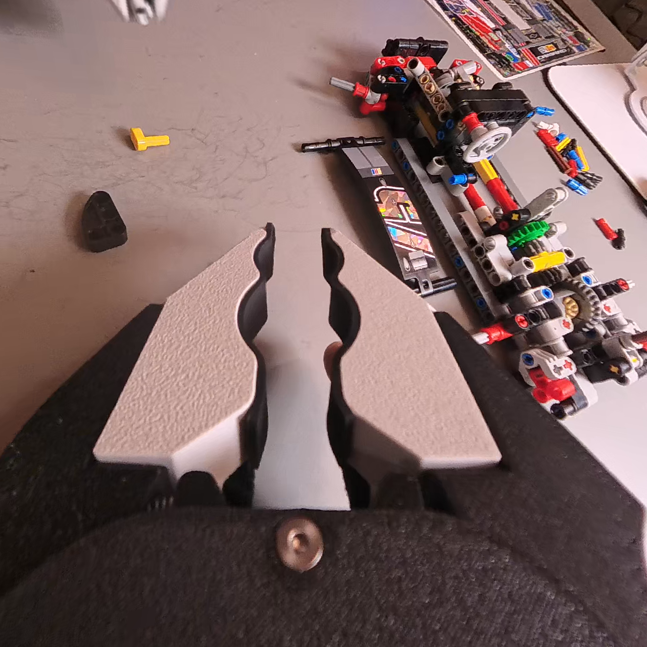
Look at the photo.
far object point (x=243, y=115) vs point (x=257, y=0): point (x=257, y=0)
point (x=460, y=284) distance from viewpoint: 8.5 inches
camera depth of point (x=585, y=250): 10.3 inches
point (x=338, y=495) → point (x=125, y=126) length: 7.5 inches
